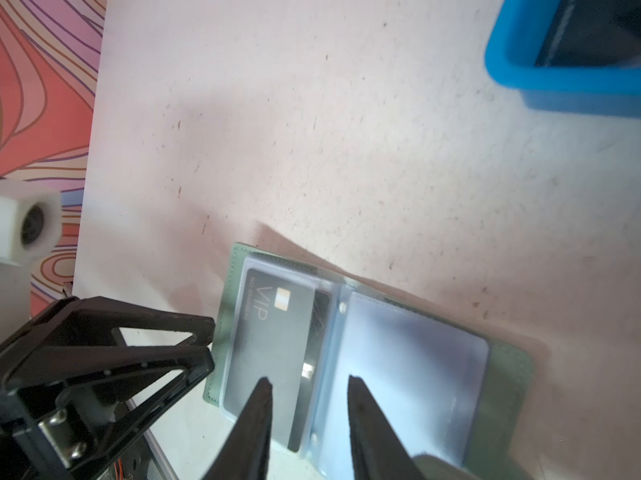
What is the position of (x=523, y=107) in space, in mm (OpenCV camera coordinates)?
(77, -47, 106)

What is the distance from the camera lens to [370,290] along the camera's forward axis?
13.9cm

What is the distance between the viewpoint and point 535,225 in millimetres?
104

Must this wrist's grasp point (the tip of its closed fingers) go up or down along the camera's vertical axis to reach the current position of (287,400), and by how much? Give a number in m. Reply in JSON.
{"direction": "down", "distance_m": 0.034}

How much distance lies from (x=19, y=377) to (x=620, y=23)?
23.5cm

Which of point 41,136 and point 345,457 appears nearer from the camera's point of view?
point 345,457

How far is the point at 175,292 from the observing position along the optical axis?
0.824ft

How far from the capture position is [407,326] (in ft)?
0.401

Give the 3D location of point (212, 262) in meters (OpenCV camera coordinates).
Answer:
(-0.090, 0.018, 0.218)

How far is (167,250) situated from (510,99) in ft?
0.931

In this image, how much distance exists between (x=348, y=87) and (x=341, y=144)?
2.9 cm

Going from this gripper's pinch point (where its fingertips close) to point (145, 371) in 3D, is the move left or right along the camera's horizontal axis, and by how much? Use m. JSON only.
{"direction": "left", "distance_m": 0.082}

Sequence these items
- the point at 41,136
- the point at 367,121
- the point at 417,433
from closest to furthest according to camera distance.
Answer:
1. the point at 417,433
2. the point at 367,121
3. the point at 41,136

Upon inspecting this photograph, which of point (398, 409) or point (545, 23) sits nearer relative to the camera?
point (545, 23)

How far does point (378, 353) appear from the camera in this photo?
0.128 m

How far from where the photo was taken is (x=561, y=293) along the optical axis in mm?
100

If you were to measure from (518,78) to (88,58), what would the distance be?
25.18 inches

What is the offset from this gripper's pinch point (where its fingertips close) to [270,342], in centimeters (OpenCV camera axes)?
(-2.3, 0.6, 6.2)

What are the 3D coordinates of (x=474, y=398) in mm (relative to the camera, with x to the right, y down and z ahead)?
(60, 58, 109)

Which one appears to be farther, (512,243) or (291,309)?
(291,309)

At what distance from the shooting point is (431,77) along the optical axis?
126 mm

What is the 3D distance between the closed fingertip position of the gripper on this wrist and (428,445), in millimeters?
64

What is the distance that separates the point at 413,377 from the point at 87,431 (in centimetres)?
15.8

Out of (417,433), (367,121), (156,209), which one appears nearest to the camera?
(417,433)

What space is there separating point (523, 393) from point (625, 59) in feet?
0.334

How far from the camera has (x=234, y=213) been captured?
0.204 meters

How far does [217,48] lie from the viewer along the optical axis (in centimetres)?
22.6
